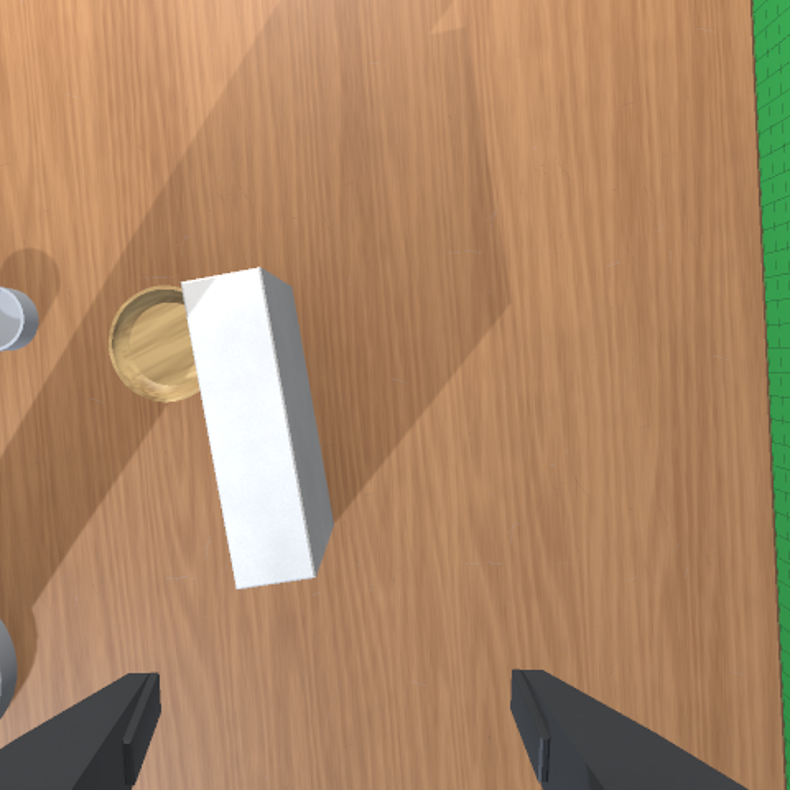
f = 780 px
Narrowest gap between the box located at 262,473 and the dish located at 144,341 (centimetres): 0.5
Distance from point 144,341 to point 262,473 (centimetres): 13.0
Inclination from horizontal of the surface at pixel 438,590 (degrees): 0
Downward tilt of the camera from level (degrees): 87
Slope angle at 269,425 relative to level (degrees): 0
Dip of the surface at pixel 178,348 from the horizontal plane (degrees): 0
